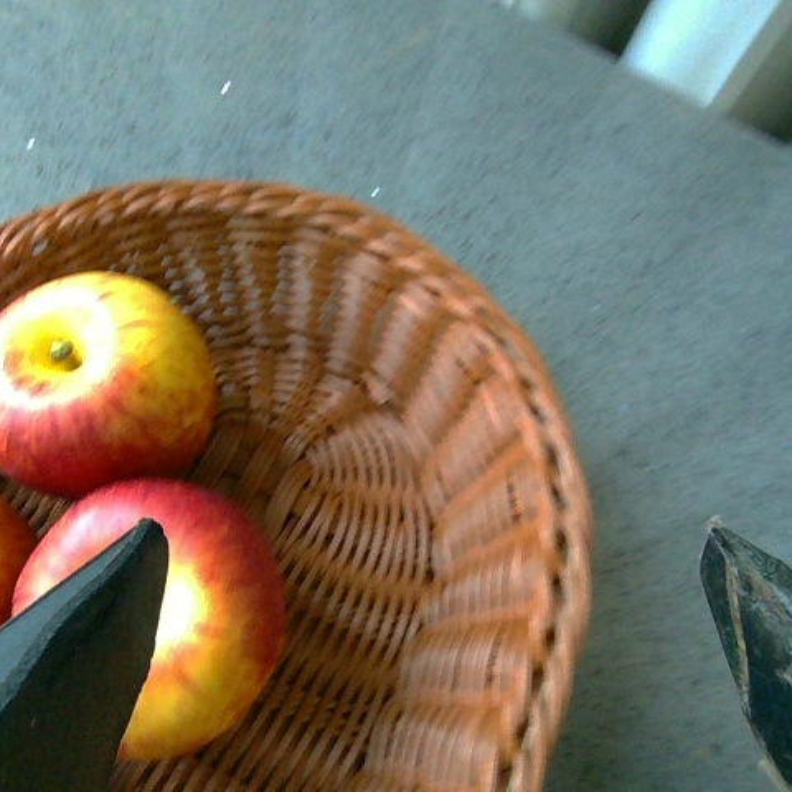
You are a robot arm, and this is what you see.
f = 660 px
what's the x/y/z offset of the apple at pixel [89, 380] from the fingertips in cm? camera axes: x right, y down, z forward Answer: (-9.6, -2.9, 10.2)
